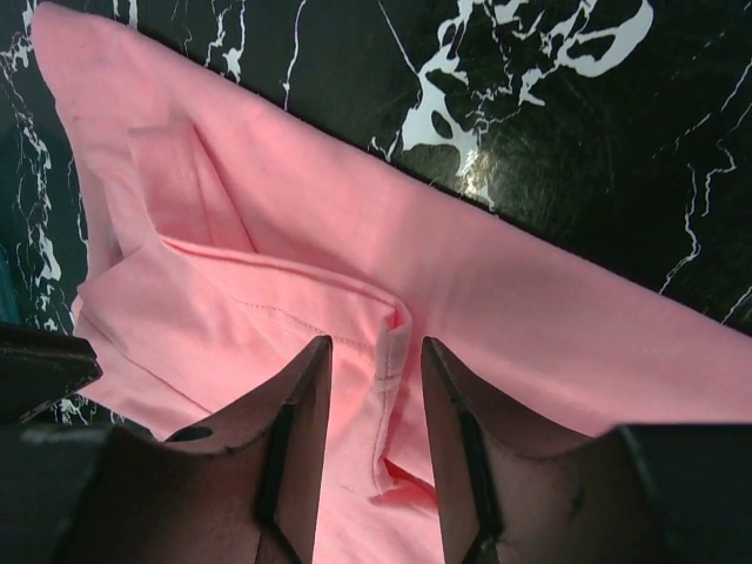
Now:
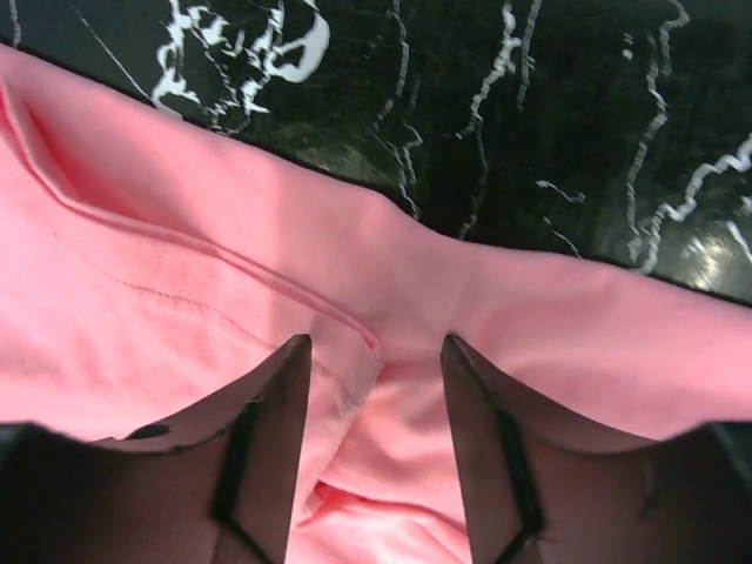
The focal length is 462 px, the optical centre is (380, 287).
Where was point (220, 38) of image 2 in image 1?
[513, 17]
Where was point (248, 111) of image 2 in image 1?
[521, 101]
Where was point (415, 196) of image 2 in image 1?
[699, 231]
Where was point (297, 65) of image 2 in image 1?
[598, 57]
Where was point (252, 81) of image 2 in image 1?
[536, 69]
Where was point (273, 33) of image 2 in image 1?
[578, 17]
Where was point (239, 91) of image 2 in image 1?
[517, 77]
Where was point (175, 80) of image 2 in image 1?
[449, 57]
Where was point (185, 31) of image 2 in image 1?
[475, 6]
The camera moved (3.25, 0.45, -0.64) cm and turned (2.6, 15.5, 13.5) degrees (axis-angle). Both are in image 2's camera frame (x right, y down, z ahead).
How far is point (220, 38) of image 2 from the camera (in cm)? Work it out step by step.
Match in image 1: (513, 17)
Lens distortion: small
With the camera's turn undone = (513, 17) rotated by (-2.6, -15.5, -13.5) degrees = (324, 42)
Disparity in x = 324 - 220 = 104 px
Pixels from centre = 324 - 380 = -56 px
Depth = (focal length * move right - pixels from centre * move ahead) / disparity = (462 * 3.25 - (-56) * (-0.64)) / 104 = (1501.5 - 35.84) / 104 = 1465.66 / 104 = 14.1 cm
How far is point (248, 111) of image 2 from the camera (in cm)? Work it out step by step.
Match in image 1: (521, 101)
Lens distortion: small
With the camera's turn undone = (521, 101) rotated by (-2.6, -15.5, -13.5) degrees = (350, 118)
Disparity in x = 350 - 248 = 102 px
Pixels from centre = 350 - 380 = -30 px
Depth = (focal length * move right - pixels from centre * move ahead) / disparity = (462 * 3.25 - (-30) * (-0.64)) / 102 = (1501.5 - 19.2) / 102 = 1482.3 / 102 = 14.5 cm
